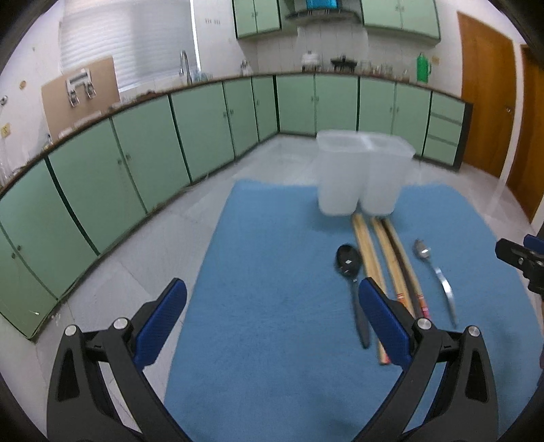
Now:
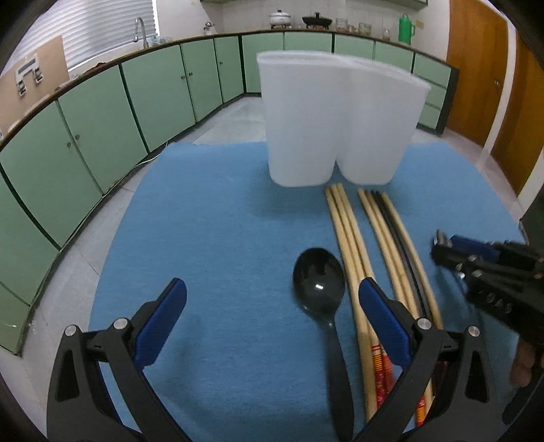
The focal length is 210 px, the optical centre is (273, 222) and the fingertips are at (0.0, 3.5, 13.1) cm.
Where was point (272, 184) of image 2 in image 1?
[319, 214]
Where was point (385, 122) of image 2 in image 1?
[388, 178]
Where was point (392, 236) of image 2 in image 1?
[391, 247]
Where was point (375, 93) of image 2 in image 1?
[382, 163]
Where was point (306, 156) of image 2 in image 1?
[342, 198]
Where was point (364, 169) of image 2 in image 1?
[375, 206]
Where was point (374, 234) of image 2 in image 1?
[380, 246]
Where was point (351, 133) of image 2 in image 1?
[368, 184]
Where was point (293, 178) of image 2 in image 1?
[334, 210]
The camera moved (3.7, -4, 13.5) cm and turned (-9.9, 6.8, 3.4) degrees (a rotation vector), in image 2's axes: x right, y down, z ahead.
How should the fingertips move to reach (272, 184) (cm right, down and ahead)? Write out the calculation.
Match in image 1: (319, 214)
Lens distortion: too large to triangulate
Depth ~ 21.1 cm
Right of the camera = (x - centre x) * depth / focal length = (272 - 273) * 21.1 / 210 = -0.1 cm
Down from the camera = (y - centre y) * depth / focal length = (184 - 222) * 21.1 / 210 = -3.8 cm
Offset = (right, down, depth) - fingertips = (-0.1, -3.8, 21.1) - (0.0, 3.5, 13.1) = (-0.1, -7.3, 8.0) cm
Between the fingers? no
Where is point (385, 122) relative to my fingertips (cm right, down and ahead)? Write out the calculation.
Match in image 1: (388, 178)
Lens distortion: too large to triangulate
Depth ~ 14.4 cm
Right of the camera ~ 9.5 cm
Down from the camera ~ -8.5 cm
Offset = (right, down, depth) - fingertips = (9.5, -8.5, 14.4) - (0.0, 3.5, 13.1) = (9.5, -12.0, 1.3) cm
Between the fingers? no
